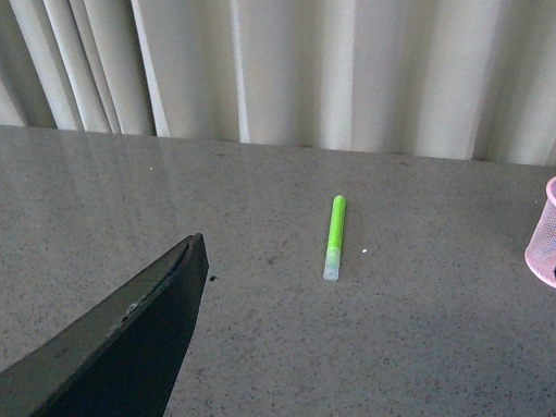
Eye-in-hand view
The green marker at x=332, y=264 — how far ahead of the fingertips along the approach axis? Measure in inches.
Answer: Still 10.6 in.
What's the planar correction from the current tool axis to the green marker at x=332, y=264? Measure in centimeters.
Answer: Go 1.4 cm to the left and 25.5 cm down.
